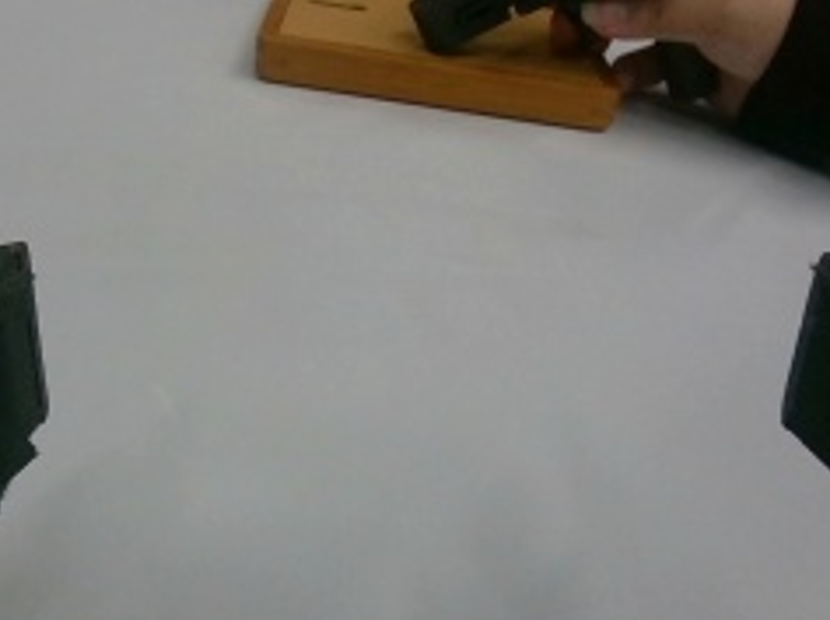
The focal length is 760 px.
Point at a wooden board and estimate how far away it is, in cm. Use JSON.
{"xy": [341, 40], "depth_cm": 35.2}
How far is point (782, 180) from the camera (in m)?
0.346
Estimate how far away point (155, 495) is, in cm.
17.4
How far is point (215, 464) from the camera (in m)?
0.183
